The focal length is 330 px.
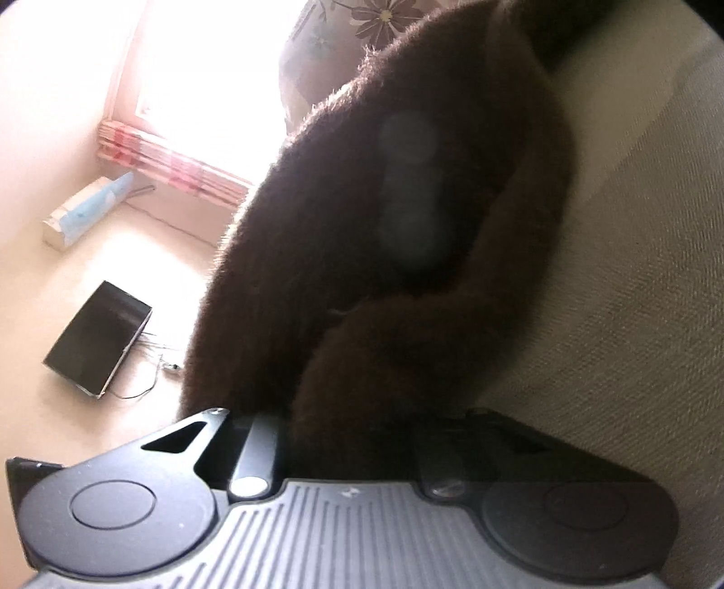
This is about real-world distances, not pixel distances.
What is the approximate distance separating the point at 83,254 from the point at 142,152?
1.000 m

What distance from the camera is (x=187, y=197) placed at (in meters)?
2.505

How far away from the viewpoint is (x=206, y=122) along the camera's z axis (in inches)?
89.02

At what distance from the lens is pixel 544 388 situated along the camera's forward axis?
0.100 m

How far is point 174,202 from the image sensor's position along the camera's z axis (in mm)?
2533

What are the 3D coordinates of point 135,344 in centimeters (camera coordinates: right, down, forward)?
(-133.5, 20.6, 185.8)

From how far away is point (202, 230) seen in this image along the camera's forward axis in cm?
265.9

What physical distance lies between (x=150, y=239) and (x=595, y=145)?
9.445 ft

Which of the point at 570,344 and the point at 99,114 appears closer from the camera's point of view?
the point at 570,344

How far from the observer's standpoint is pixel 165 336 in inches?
79.33

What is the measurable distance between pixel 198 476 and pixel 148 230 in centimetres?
295.5

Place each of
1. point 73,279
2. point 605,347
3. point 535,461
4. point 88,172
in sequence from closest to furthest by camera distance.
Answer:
point 535,461 < point 605,347 < point 73,279 < point 88,172

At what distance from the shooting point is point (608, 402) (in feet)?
0.248

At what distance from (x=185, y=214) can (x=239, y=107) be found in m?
1.005

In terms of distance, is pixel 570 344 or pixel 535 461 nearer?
pixel 535 461

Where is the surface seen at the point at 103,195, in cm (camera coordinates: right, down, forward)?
(-195.1, -93.1, 210.6)

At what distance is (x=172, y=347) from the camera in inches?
78.78

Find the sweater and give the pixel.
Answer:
(385, 217)
